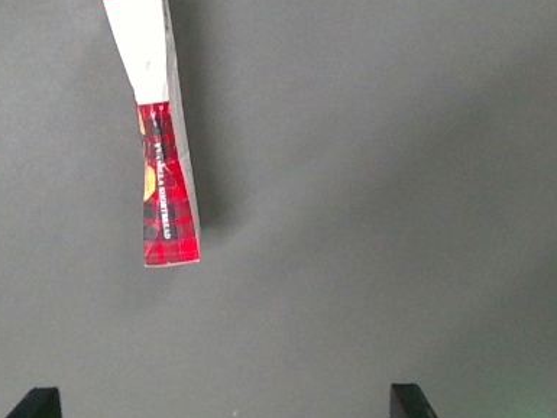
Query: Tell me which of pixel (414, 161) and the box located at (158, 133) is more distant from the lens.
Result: pixel (414, 161)
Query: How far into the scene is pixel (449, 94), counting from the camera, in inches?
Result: about 20.1 in
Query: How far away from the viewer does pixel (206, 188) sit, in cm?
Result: about 51.0 cm
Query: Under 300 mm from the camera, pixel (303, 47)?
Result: no
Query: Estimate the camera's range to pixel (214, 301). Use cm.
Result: about 53.7 cm
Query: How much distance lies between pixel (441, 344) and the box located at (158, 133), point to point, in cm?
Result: about 36.3 cm
